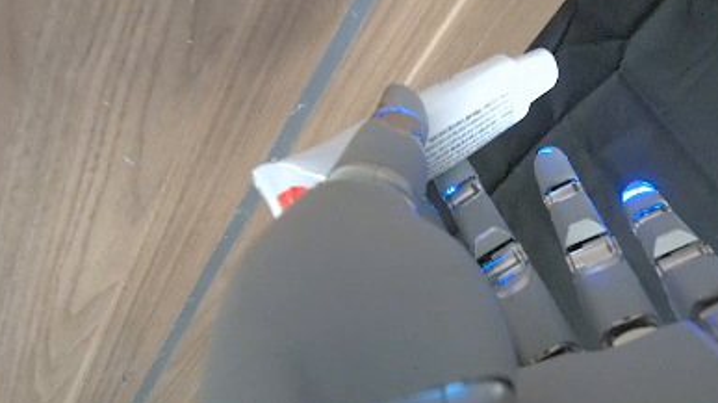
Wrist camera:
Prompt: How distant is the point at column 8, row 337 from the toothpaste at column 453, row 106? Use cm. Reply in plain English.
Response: Straight-line distance, the toothpaste at column 453, row 106 to the point at column 8, row 337: 36.3 centimetres.

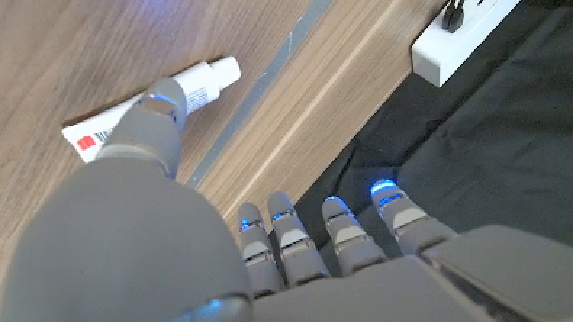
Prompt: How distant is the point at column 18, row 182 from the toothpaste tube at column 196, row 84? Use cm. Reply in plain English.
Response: Straight-line distance, the toothpaste tube at column 196, row 84 to the point at column 18, row 182: 12.7 centimetres.

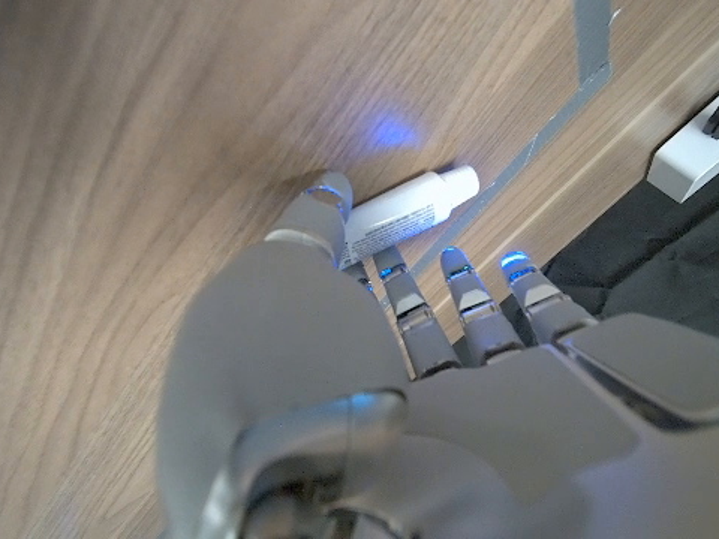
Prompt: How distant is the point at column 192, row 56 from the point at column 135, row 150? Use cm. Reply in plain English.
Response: Straight-line distance, the point at column 135, row 150 to the point at column 192, row 56: 3.0 centimetres.

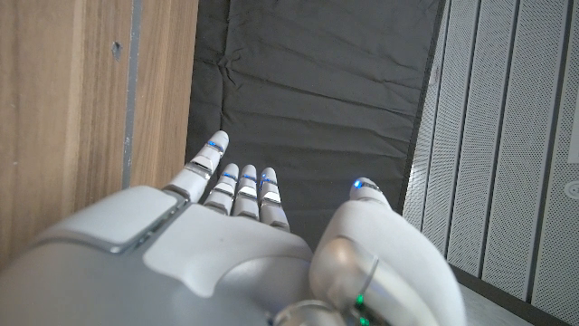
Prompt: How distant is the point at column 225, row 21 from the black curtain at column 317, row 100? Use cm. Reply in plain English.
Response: Straight-line distance, the black curtain at column 317, row 100 to the point at column 225, row 21: 34.8 centimetres.

